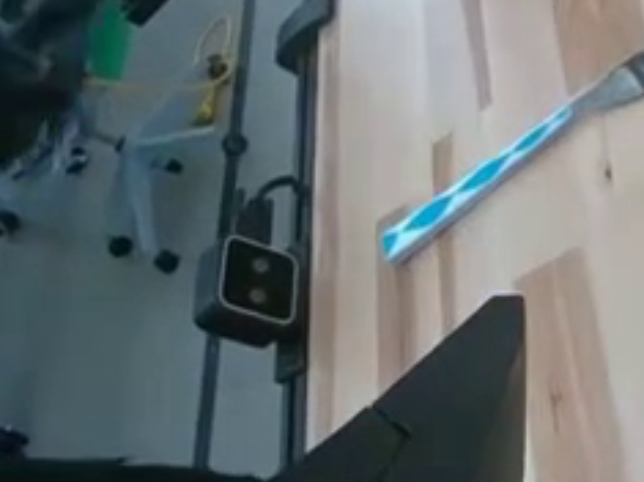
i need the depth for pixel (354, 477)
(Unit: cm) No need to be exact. 7
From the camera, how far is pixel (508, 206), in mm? 392
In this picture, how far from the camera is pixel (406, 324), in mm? 422
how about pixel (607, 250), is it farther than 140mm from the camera yes
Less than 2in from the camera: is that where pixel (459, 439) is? no
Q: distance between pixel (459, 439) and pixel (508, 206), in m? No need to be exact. 0.33
